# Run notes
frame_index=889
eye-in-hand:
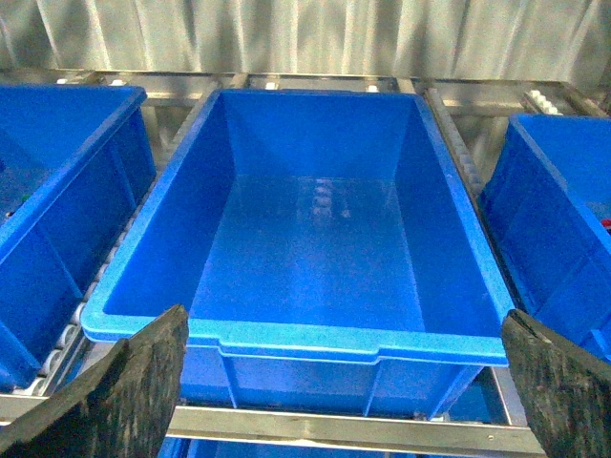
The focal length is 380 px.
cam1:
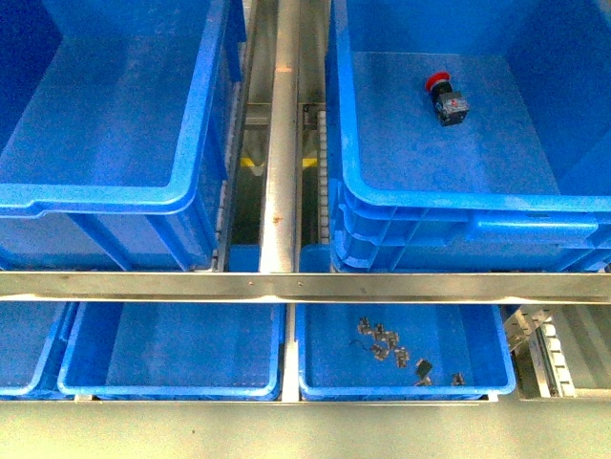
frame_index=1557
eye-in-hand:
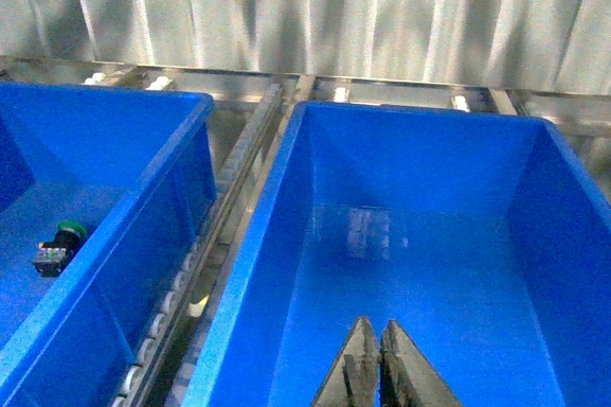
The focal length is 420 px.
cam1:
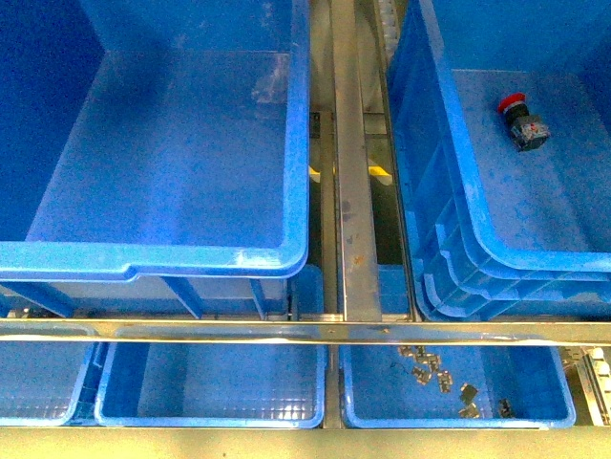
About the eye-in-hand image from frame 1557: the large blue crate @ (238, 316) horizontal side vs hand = left
